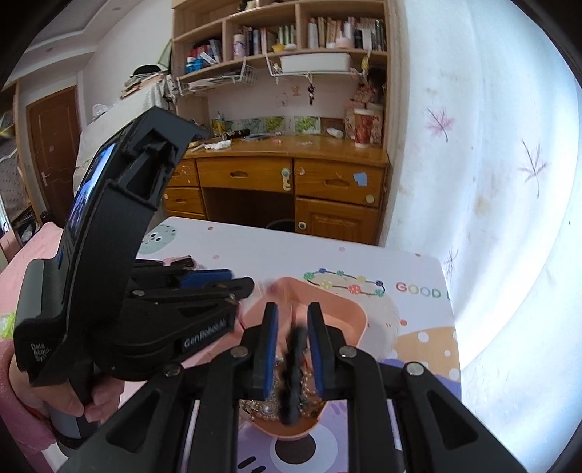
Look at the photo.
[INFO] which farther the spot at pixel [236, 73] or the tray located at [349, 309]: spot at pixel [236, 73]
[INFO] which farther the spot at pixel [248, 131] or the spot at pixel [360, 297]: spot at pixel [248, 131]
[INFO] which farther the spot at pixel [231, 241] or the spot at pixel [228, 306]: spot at pixel [231, 241]
